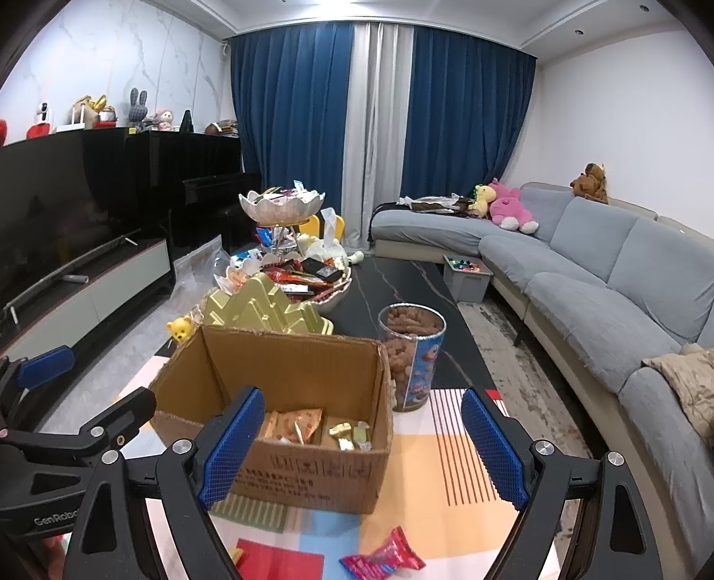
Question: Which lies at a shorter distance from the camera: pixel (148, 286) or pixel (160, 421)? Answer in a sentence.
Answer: Pixel (160, 421) is closer to the camera.

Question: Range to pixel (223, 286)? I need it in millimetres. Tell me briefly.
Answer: About 505mm from the camera.

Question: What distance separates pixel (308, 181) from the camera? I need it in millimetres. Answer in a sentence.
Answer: The camera is 2472mm from pixel (308, 181).

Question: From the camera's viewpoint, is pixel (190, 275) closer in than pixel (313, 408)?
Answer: No.

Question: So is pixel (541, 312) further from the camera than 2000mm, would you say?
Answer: No.

